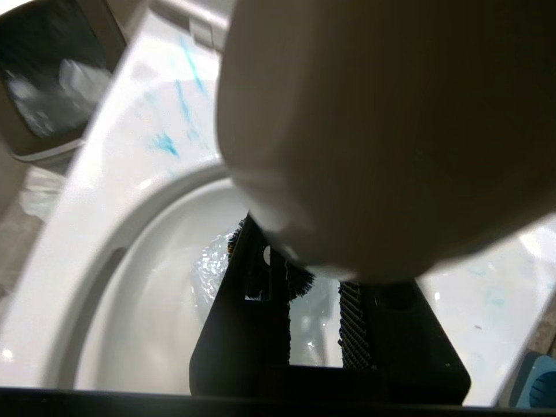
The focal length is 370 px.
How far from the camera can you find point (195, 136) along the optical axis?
30.9cm

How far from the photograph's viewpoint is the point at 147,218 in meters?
0.339

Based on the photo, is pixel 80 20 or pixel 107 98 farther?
pixel 80 20

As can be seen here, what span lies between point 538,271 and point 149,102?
0.349 metres

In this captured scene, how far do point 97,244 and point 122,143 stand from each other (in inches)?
3.31

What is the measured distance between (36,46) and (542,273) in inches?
25.70

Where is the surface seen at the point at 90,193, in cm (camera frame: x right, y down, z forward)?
(-15.2, -1.3, 30.2)

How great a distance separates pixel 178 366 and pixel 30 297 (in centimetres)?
19.6

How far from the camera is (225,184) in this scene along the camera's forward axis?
36.8 cm

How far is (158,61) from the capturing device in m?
0.313

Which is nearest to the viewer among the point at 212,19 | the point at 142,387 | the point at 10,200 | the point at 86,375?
the point at 212,19

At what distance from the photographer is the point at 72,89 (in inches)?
21.37

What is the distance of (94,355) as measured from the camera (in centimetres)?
35.2

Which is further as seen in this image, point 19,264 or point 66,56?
point 19,264

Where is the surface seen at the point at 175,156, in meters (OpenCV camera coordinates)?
(-0.084, -0.043, 0.307)

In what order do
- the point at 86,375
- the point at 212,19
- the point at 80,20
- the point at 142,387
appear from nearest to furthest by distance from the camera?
the point at 212,19
the point at 86,375
the point at 142,387
the point at 80,20

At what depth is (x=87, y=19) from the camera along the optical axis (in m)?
0.456

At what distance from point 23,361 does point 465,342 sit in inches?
13.66

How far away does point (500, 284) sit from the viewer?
306 millimetres

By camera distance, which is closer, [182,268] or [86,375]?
[86,375]

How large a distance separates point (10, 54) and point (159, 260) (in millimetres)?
348

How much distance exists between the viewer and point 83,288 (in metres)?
0.303

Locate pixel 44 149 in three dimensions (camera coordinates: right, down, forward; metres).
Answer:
(-0.270, -0.068, 0.429)
